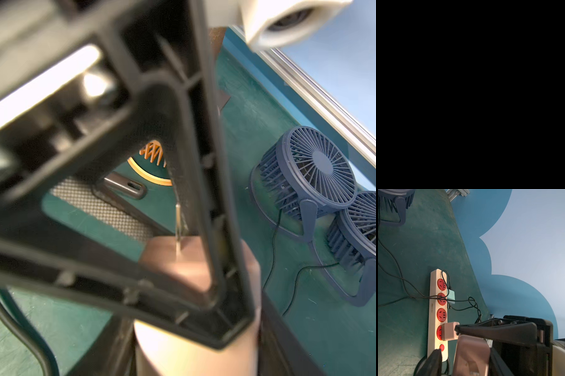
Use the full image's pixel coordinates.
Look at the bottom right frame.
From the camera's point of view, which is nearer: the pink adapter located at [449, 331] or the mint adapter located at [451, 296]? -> Should be the pink adapter.
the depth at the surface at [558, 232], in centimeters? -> Its depth is about 44.9 centimeters.
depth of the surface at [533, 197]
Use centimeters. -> The depth is 45.4 centimeters.
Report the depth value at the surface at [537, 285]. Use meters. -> Roughly 0.526 meters from the viewpoint.
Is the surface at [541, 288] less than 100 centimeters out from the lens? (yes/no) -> Yes
